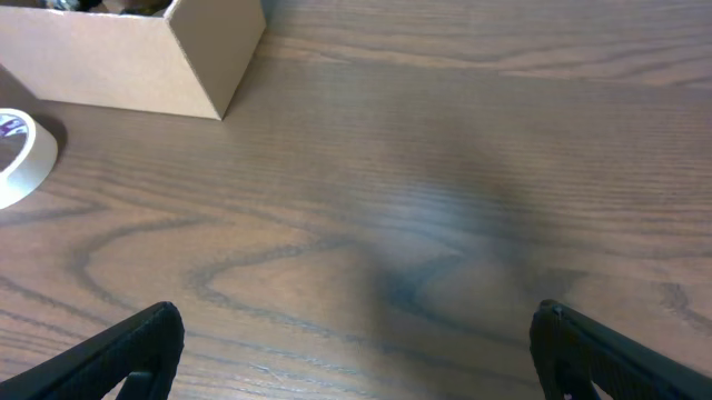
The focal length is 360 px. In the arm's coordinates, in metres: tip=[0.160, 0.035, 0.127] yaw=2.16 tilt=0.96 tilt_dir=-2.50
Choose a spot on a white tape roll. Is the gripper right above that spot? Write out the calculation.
White tape roll: at (26, 172)
Going straight down, the gripper lands at: (368, 375)
Offset right in the picture ≈ -0.271 m
Offset up in the picture ≈ 0.143 m
Picture right, in the arm's axes = (cos(yaw), sin(yaw)) = (cos(2.16), sin(2.16)) = (-0.556, 0.831)
Picture up, in the arm's axes = (-sin(yaw), cos(yaw)) = (-0.831, -0.556)
Move = offset right * picture right + offset up * picture up = -0.271 * (-0.556, 0.831) + 0.143 * (-0.831, -0.556) = (0.032, -0.305) m
New position = tip + move = (0.160, 0.035) + (0.032, -0.305) = (0.192, -0.270) m
Distance to move = sqrt(0.032^2 + (-0.305)^2) = 0.307 m
Lined up (within 0.02 m)? 0.307 >= 0.02, so no
